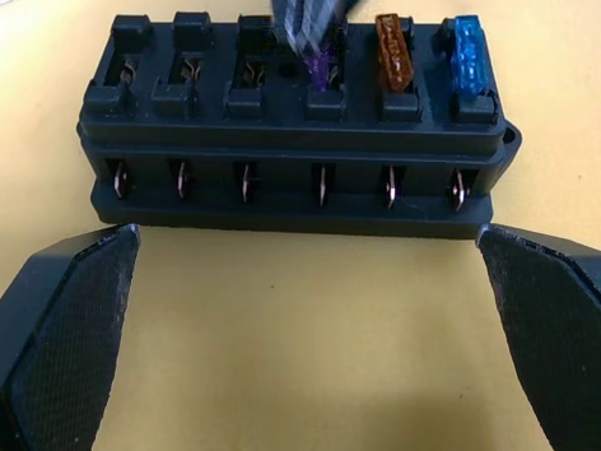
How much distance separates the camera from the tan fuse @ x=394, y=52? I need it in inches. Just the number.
4.1
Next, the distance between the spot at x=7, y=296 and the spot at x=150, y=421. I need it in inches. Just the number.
2.0
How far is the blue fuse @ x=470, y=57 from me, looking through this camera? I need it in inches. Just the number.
4.1
